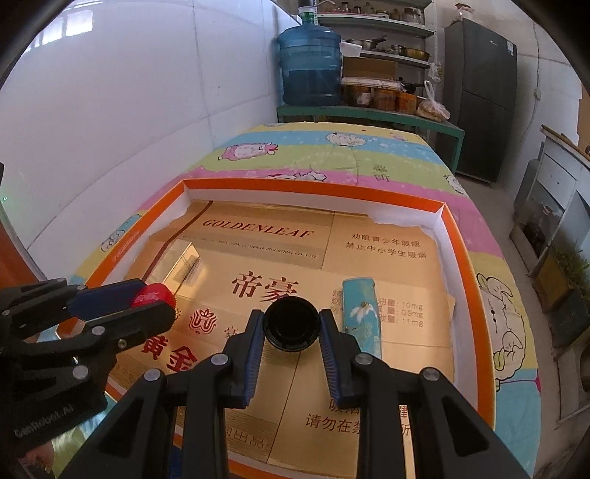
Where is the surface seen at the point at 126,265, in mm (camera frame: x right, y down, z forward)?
(-164, 8, 180)

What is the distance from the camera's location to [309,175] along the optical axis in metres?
0.29

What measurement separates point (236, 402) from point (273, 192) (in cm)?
20.3

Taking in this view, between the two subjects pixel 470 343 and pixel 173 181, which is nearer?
pixel 470 343

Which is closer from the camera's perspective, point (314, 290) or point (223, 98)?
point (314, 290)

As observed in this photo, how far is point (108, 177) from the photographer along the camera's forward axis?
8.84 inches

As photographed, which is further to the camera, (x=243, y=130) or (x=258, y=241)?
(x=243, y=130)

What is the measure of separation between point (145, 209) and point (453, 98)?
2.10m

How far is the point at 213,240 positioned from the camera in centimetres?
20.2

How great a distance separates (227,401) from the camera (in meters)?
0.07

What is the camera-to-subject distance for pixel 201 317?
0.478 ft

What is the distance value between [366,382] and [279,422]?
2.53 inches

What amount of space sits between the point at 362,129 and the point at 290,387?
1.968ft

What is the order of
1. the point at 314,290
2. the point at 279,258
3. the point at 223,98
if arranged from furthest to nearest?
the point at 223,98 → the point at 279,258 → the point at 314,290

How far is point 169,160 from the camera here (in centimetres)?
33.9

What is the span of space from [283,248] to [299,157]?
22.8 centimetres

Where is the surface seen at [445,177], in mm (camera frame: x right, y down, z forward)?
(261, -137, 304)

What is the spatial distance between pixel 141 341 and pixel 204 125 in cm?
48.0

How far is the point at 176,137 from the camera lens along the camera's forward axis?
0.34 meters

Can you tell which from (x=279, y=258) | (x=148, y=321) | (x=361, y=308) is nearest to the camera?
(x=148, y=321)

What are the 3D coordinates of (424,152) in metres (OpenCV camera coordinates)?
(0.285, -0.227, 0.390)

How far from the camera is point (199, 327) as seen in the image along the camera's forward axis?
0.14m

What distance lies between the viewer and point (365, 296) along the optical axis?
135 mm
